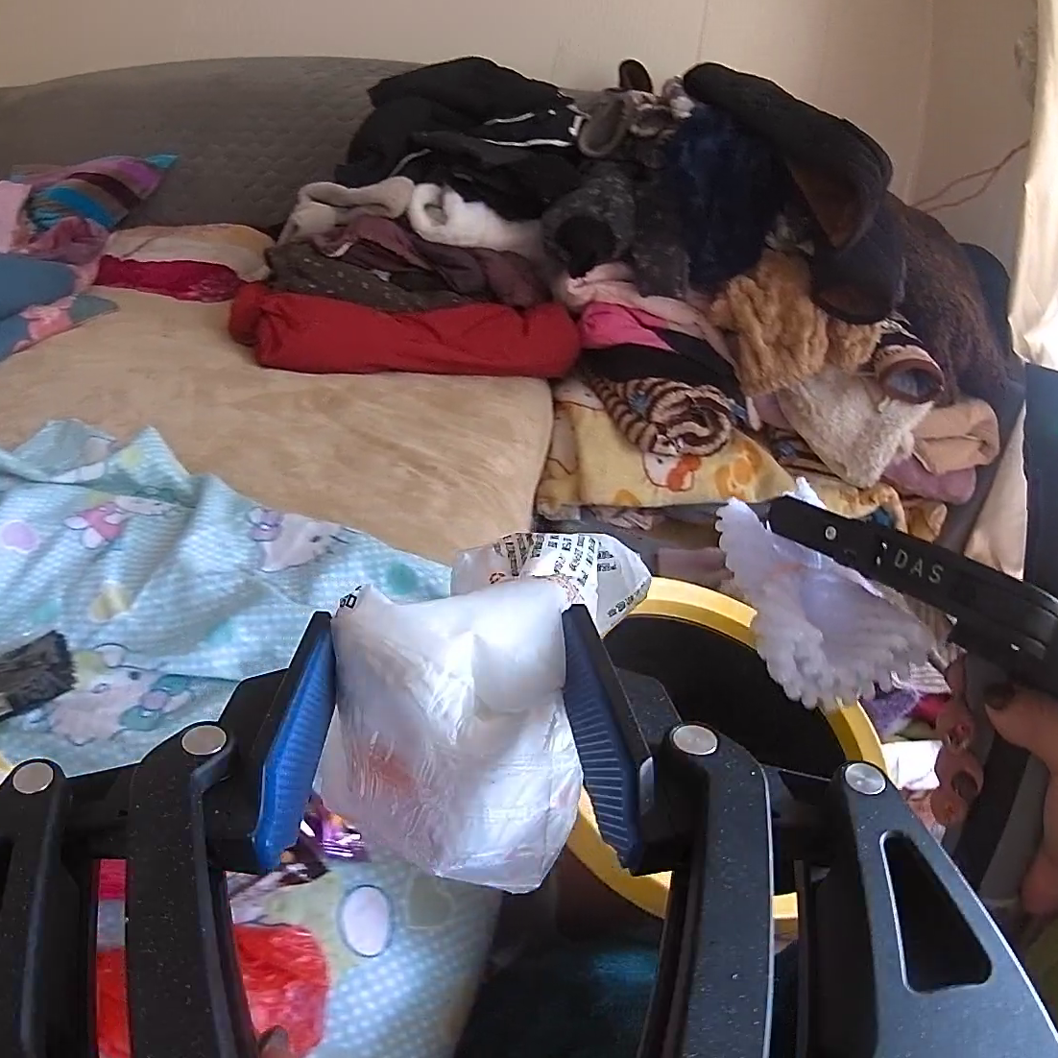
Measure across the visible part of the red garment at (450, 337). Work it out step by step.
Physical span ≈ 56.1 cm
Opposite edges: (229, 324), (578, 346)
Span in pixels = sqrt((578 - 229)^2 + (346 - 324)^2) = 350 px
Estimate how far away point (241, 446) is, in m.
0.590
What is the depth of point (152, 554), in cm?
38.6
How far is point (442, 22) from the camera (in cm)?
129.2
